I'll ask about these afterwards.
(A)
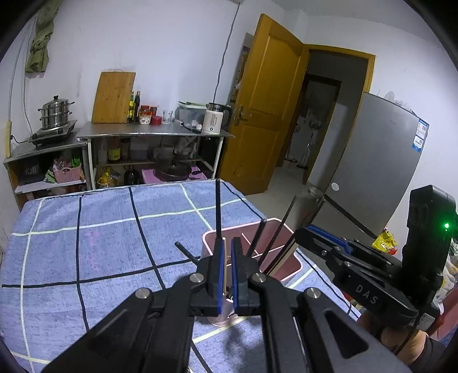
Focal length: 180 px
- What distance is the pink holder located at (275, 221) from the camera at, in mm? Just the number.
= 296
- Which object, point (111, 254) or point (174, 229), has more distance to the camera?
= point (174, 229)
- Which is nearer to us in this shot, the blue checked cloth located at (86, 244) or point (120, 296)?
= point (120, 296)
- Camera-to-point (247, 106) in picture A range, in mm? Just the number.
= 1395
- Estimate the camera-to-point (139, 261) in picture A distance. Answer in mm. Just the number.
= 299
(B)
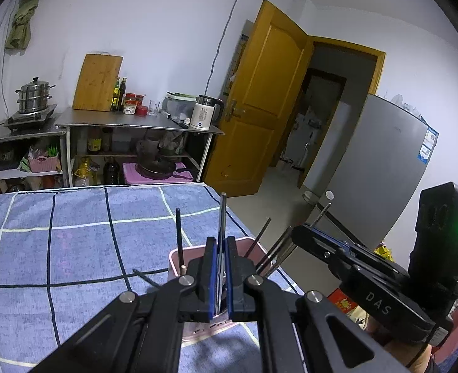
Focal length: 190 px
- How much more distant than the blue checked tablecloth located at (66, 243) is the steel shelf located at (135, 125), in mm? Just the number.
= 745
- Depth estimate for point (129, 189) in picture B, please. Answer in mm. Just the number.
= 499
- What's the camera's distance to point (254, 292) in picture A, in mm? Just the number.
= 71
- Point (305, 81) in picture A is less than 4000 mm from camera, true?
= yes
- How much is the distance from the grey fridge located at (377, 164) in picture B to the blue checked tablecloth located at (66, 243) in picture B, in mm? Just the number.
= 1284
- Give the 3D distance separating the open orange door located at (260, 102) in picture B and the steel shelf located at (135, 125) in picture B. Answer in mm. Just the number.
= 1061
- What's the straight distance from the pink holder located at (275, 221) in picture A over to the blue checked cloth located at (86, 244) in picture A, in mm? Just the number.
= 393
